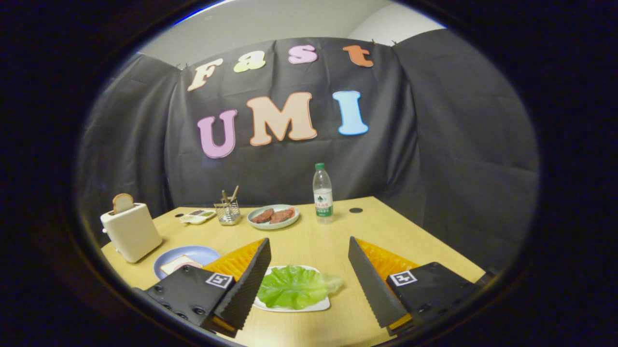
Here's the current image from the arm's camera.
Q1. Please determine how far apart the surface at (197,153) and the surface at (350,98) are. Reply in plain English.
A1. It comes to 1.029 metres.

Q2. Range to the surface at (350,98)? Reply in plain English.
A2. The camera is 0.799 metres from the surface at (350,98).

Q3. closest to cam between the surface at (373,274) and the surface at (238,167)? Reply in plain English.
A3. The surface at (373,274), I think.

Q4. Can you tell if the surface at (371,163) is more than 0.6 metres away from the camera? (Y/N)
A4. Y

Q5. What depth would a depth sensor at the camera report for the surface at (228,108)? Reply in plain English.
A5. About 0.782 metres.

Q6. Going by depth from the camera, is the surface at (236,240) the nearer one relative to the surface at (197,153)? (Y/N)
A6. Y

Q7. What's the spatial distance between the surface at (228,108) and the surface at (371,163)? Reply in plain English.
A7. They're about 0.932 metres apart.

